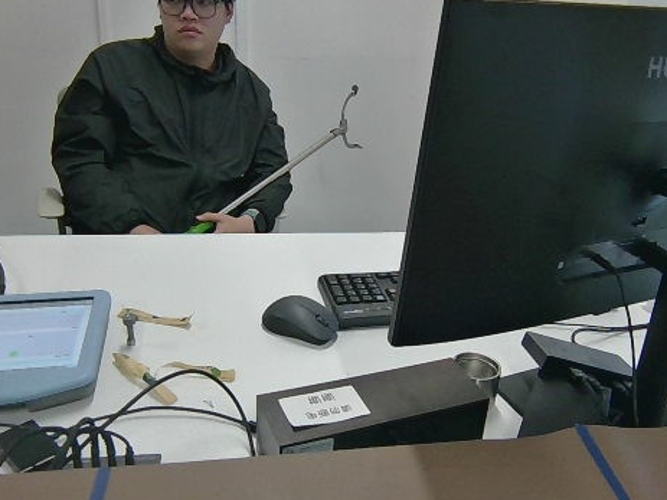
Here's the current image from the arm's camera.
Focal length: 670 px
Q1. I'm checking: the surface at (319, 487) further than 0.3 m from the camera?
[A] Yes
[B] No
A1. A

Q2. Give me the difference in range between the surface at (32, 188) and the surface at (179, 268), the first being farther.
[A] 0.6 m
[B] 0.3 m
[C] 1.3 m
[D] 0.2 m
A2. C

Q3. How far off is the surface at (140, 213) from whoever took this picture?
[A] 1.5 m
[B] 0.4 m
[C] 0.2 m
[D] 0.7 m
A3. A

